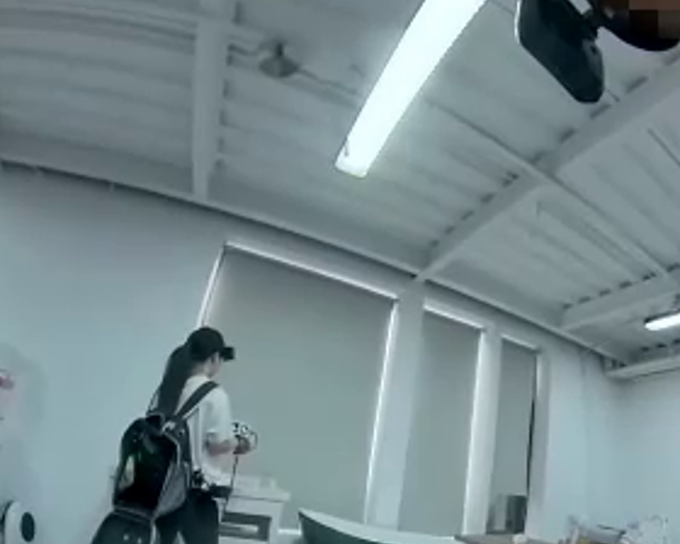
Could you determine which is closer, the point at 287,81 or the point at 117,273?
the point at 287,81

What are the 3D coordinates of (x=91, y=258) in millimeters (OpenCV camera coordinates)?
(-2167, -225, 3092)

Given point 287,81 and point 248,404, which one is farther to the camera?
point 248,404

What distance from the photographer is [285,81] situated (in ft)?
7.986

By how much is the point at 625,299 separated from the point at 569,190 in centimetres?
193.5

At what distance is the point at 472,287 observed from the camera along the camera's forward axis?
148.60 inches

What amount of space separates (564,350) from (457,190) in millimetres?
2839

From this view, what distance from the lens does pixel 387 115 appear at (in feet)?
6.476

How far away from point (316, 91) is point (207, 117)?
0.753 meters

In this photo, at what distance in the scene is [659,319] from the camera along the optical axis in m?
2.936

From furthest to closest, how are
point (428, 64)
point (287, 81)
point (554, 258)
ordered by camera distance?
point (554, 258) > point (287, 81) > point (428, 64)

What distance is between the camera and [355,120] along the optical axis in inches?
81.23

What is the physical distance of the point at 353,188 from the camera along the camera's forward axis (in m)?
3.205

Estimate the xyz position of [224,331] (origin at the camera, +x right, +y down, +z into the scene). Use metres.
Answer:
(-1.036, 0.494, 3.265)

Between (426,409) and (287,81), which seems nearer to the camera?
(287,81)

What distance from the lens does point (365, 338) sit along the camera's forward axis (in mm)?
3619

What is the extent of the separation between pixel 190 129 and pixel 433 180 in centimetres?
190.3

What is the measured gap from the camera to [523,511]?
3.197m

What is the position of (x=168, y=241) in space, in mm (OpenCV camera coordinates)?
(-1539, -323, 3367)

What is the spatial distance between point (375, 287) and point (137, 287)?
2217 mm

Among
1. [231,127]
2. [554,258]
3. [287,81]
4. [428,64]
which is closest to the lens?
[428,64]

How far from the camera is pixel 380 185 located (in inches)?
122.85

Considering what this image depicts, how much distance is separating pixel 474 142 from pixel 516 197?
19.75 inches
